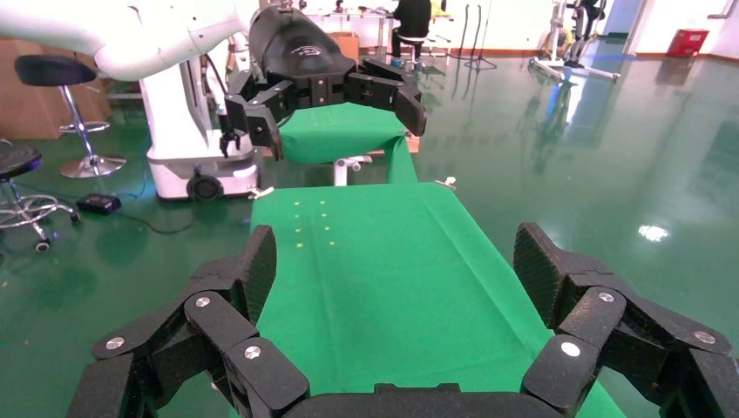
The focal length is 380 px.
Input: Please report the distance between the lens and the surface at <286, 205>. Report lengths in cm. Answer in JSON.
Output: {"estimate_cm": 98.2}
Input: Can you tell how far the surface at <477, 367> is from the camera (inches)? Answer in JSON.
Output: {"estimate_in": 24.1}
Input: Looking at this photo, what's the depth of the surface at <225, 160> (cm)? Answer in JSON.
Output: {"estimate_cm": 181.8}
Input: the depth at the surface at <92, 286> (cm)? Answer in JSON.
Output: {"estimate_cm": 147.7}
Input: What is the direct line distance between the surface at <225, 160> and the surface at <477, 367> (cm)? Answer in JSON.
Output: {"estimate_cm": 157.1}
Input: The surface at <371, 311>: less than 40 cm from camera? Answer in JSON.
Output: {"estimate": false}
